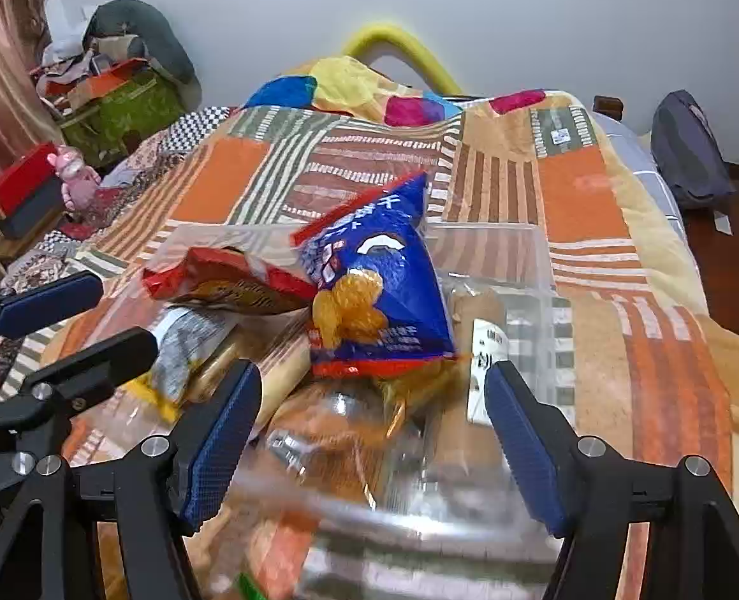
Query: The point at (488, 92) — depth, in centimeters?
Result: The camera is 129.0 cm from the point at (488, 92).
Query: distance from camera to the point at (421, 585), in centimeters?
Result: I'd estimate 14.9 cm.
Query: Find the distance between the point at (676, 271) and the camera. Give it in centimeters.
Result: Close to 32.2 cm.
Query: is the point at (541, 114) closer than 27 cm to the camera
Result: no
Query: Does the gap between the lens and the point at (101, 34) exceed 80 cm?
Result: yes
